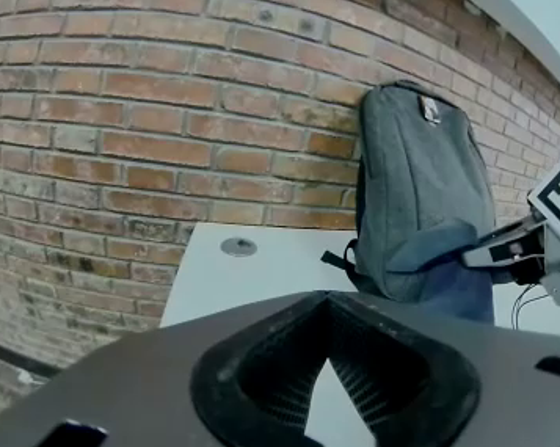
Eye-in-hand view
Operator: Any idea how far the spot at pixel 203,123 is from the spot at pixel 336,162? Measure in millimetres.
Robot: 295 mm
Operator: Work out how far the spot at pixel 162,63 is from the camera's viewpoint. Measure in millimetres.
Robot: 373 mm
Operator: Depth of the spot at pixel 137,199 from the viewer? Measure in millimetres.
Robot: 481 mm
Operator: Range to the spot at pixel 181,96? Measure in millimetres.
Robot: 405 mm
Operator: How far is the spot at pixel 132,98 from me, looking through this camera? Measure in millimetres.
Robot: 393 mm
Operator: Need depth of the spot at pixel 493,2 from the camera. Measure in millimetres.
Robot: 268 mm
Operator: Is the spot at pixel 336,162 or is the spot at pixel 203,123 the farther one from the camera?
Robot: the spot at pixel 336,162
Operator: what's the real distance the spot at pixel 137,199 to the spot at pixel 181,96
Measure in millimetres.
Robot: 234 mm
